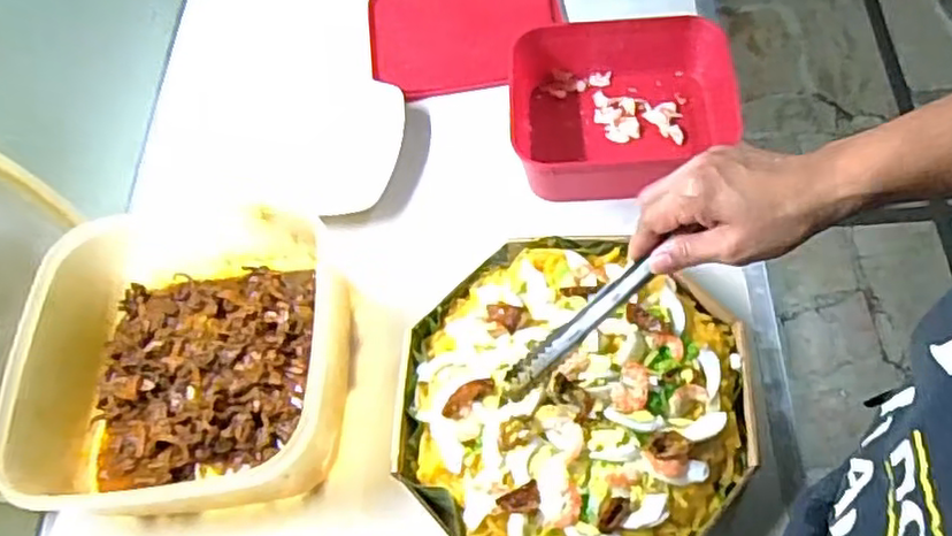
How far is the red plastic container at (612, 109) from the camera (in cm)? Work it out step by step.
Edge pixels: (510, 109), (741, 109)
Actual size ≈ 21.2 cm
Size in pixels = 741 - 510 = 231 px
Focal length ≈ 740 px
Distance from the camera = focal length * actual size / size in pixels = 740 * 21.2 / 231 = 67.9 cm
